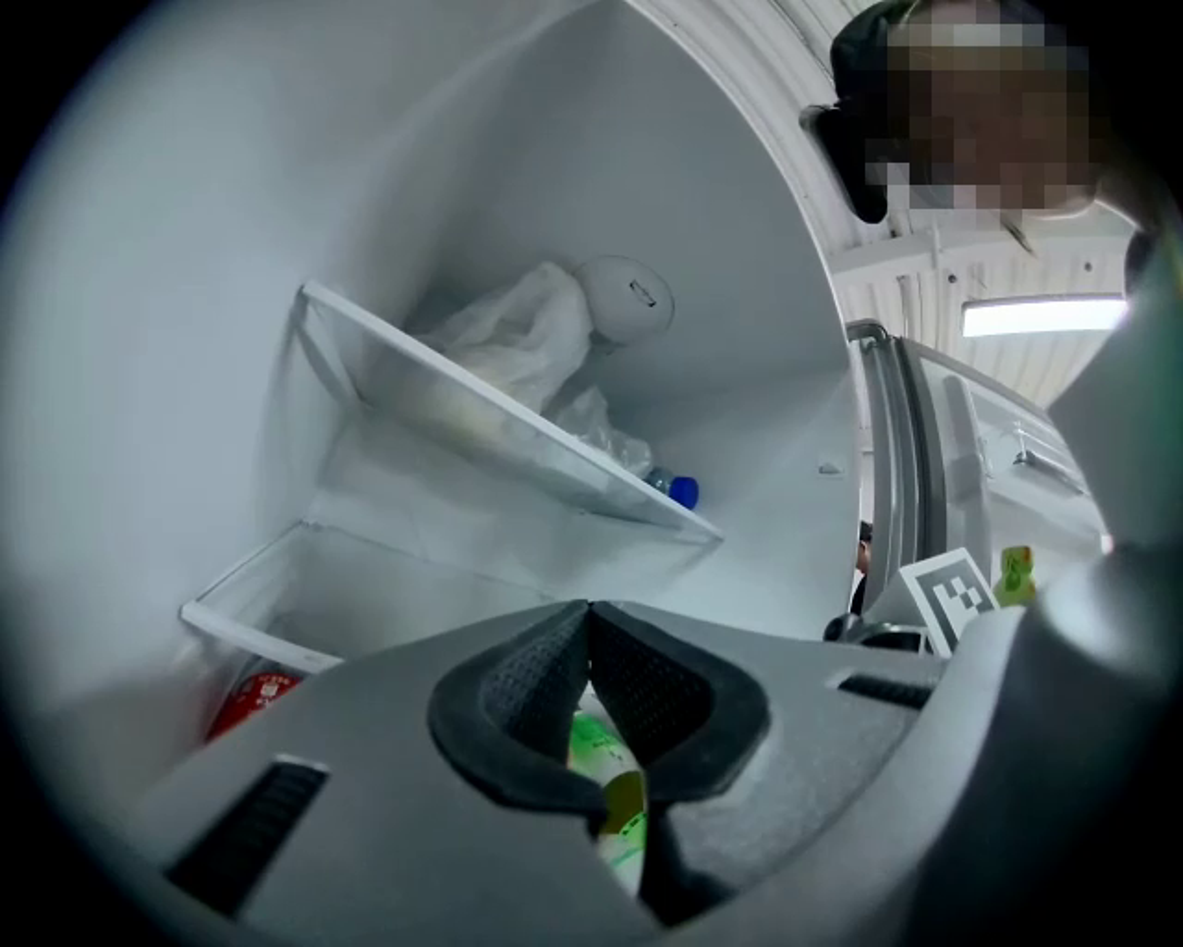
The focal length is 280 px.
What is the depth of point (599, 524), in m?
0.469
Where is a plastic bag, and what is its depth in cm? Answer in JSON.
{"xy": [585, 418], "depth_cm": 29.4}
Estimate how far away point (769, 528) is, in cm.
27.6
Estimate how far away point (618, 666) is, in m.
0.087
